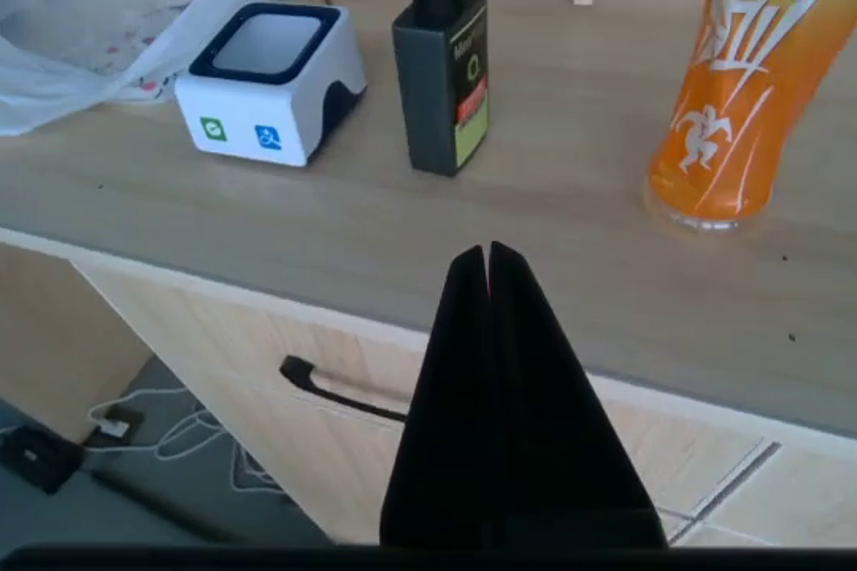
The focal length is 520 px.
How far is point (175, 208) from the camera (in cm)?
36.6
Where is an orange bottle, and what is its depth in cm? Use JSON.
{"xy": [737, 110], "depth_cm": 24.6}
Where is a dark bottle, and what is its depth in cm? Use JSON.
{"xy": [443, 88], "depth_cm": 30.2}
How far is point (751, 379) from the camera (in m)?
0.26
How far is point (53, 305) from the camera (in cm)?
112.1
